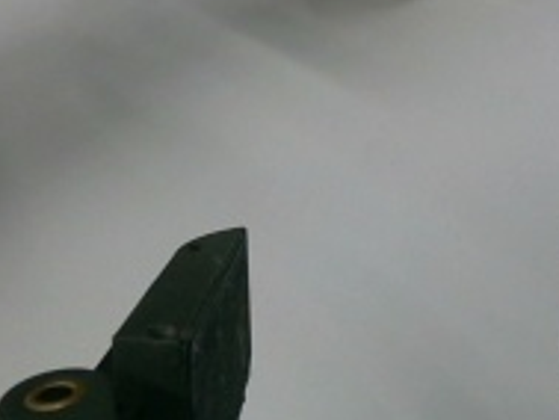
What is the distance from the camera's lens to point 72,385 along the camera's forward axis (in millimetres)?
71

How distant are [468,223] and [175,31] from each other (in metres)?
0.205

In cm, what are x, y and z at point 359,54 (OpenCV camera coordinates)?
(3.4, -6.5, 27.1)

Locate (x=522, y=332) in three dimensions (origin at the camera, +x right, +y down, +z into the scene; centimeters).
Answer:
(6.6, 3.4, 16.8)

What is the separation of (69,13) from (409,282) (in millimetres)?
296

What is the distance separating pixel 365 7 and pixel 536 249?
0.154 metres

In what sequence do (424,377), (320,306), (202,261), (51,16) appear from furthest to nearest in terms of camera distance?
(51,16)
(320,306)
(424,377)
(202,261)

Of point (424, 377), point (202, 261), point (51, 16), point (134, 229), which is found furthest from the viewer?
point (51, 16)

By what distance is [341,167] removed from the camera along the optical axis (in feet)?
0.770

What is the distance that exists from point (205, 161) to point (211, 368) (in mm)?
194

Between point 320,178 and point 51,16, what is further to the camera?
point 51,16

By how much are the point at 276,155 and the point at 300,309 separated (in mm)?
72

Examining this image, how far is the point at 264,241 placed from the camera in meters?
0.227

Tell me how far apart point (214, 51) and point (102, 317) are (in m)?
0.142

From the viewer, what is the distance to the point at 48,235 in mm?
276

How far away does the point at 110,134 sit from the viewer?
0.305 m

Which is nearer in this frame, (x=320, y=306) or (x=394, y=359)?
(x=394, y=359)

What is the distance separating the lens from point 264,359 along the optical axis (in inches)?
7.75

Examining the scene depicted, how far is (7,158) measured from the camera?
32.5 centimetres

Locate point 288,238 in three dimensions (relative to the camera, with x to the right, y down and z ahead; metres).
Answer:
(0.004, 0.010, 0.223)

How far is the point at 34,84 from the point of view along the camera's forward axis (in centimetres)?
36.1

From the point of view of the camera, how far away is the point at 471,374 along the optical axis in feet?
0.547
